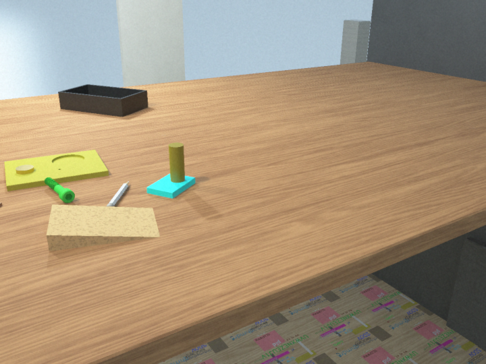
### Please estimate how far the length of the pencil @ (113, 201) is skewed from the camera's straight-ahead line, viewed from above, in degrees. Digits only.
3

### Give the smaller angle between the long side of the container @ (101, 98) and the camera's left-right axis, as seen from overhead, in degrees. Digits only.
23

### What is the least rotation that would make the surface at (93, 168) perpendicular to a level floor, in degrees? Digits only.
90

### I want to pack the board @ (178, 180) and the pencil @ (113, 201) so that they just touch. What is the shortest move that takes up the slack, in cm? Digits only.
3.1

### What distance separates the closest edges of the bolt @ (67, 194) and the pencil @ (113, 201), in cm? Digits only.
5.2

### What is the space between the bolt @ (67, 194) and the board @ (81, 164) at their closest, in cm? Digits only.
0.5

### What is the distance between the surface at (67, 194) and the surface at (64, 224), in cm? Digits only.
10.6

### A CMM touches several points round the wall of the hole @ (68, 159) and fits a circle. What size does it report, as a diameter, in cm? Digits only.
5.2

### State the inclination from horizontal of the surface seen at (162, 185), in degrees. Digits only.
0

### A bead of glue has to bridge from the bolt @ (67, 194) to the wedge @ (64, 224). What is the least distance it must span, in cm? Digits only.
4.2

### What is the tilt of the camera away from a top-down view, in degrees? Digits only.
67

